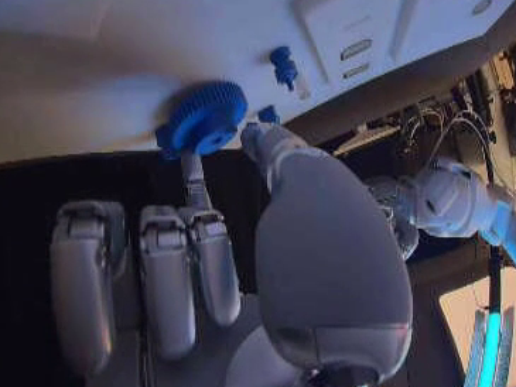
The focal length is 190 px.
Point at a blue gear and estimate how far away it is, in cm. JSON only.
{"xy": [207, 117], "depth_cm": 12.5}
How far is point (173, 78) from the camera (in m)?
0.10
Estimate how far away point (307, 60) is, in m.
0.12
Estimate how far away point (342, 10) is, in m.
0.07
